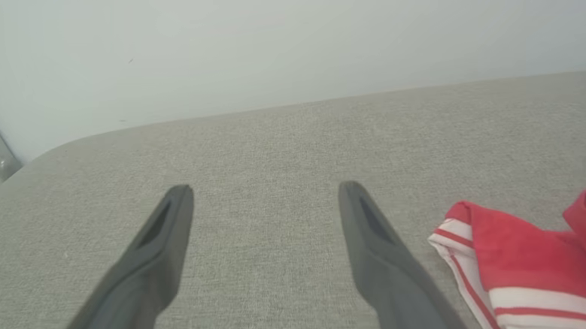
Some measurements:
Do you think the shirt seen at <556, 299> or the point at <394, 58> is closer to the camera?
The shirt seen at <556, 299>.
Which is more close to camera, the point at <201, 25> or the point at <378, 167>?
The point at <378, 167>.
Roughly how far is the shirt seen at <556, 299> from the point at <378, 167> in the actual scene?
Approx. 0.161 m.
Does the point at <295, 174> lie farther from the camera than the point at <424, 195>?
Yes.
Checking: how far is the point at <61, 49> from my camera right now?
Approx. 0.645 m.
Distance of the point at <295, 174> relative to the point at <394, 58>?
Approx. 0.394 m.
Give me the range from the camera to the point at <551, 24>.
Approx. 0.576 m.
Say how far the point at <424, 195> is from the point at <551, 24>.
Approx. 0.501 m.
